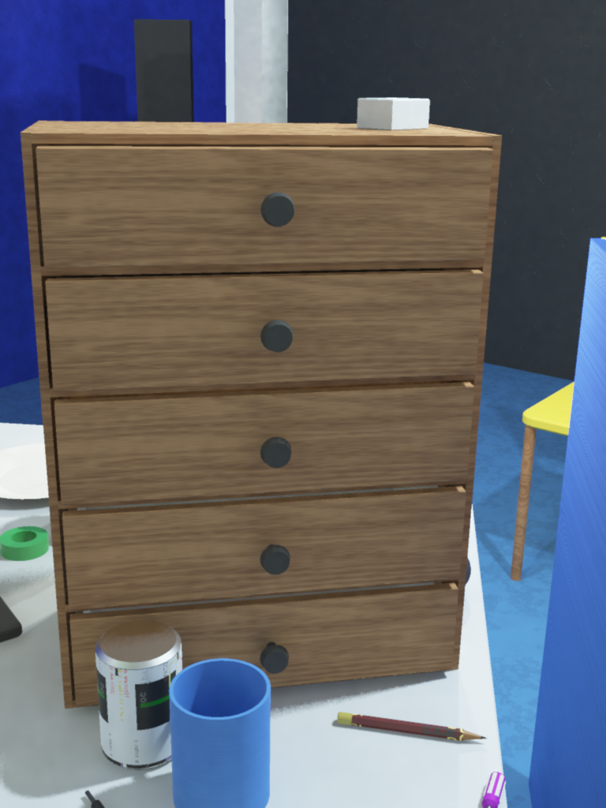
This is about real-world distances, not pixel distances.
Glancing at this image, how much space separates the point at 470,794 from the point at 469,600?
32.4 cm

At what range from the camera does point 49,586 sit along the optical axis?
113.1cm

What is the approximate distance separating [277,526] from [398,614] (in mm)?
160

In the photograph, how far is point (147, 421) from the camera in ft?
2.705

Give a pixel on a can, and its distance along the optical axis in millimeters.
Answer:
(136, 692), 805 millimeters

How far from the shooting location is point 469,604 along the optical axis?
43.67 inches

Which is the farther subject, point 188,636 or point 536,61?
point 536,61

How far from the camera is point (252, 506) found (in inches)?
34.23

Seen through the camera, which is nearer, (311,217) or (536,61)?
(311,217)

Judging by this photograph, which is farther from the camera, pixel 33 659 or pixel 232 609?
pixel 33 659

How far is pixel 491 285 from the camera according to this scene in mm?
4305

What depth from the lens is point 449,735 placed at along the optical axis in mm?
877

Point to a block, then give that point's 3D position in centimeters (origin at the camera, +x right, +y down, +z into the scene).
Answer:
[393, 114], at (8.2, -26.3, 86.3)

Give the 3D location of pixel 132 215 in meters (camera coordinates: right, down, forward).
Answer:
(-0.137, -0.151, 0.766)

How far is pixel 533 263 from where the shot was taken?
4.157 meters

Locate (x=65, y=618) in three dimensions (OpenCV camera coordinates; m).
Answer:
(-0.220, 0.199, 0.883)

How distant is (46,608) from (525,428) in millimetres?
1550

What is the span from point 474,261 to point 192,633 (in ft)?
1.416

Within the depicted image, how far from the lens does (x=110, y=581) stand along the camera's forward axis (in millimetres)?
867
